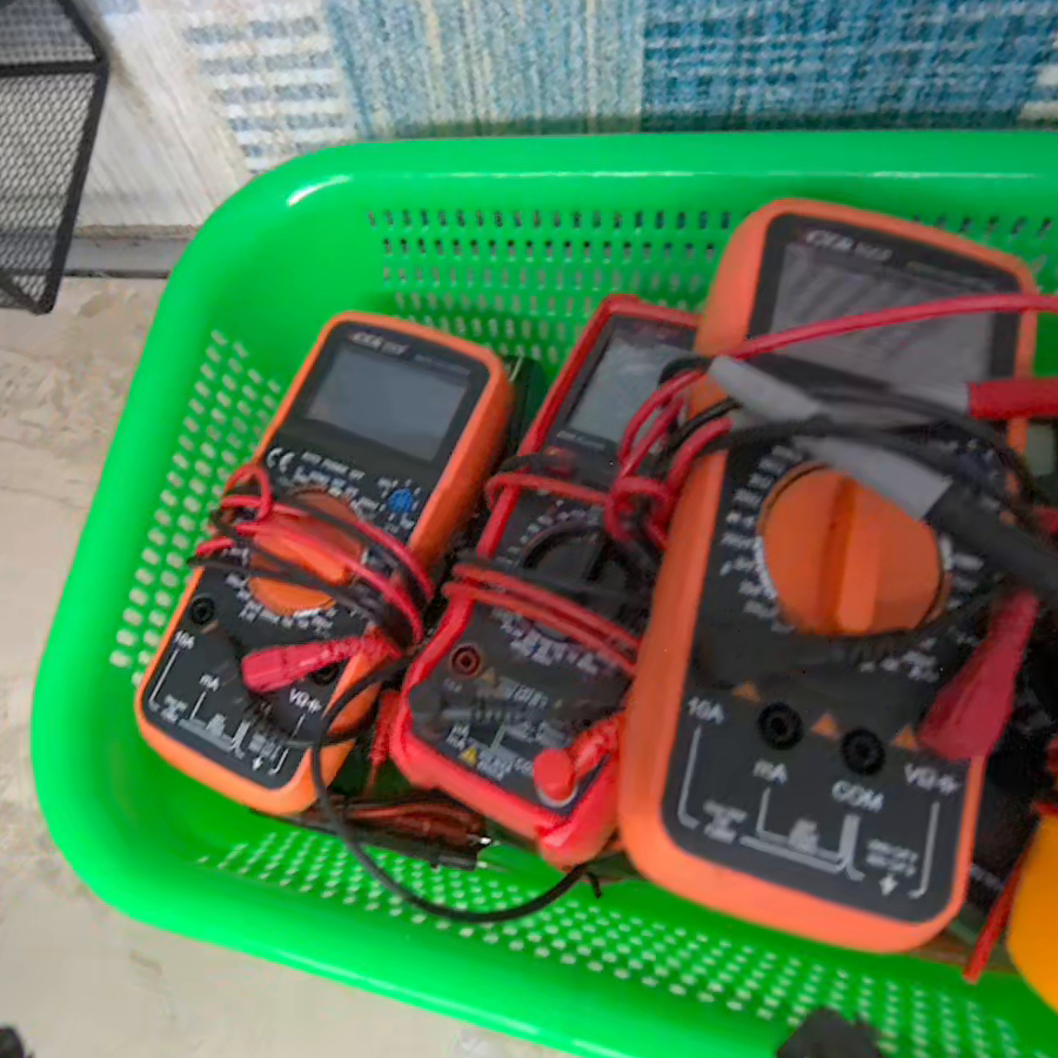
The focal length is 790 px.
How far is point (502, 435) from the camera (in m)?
0.300
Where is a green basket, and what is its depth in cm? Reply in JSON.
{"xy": [481, 240], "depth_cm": 30.5}
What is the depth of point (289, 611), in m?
0.273
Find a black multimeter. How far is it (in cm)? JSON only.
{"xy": [387, 436], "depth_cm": 28.6}
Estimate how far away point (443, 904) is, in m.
0.233
